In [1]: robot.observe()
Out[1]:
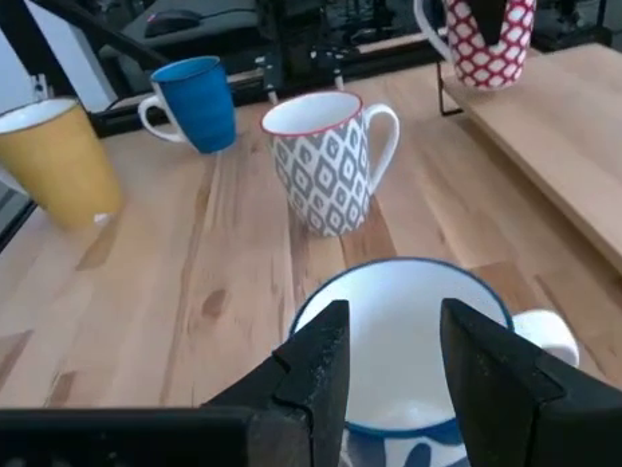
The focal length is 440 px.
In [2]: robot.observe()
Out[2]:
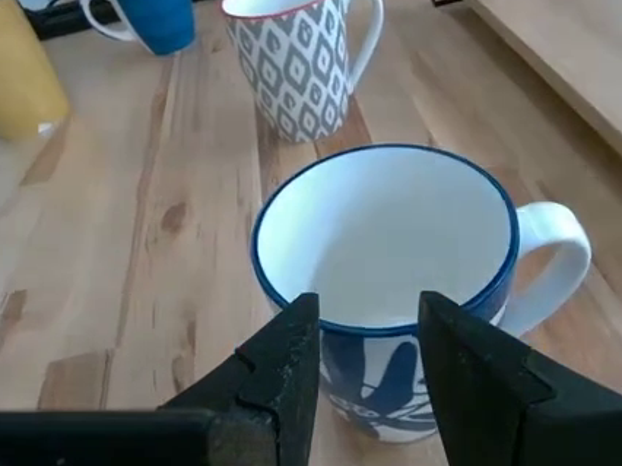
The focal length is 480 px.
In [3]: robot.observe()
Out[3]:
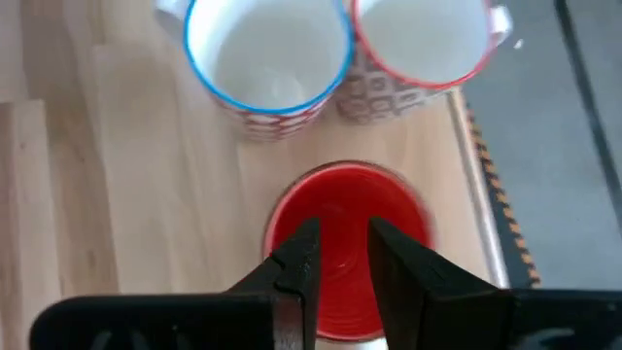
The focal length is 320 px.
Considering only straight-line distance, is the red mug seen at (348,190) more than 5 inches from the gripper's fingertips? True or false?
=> false
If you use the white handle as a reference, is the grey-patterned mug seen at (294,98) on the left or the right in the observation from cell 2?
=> left
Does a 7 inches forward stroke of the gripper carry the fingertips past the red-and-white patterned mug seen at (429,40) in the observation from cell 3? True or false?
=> true
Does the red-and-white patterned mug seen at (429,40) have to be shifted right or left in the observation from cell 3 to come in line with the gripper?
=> left
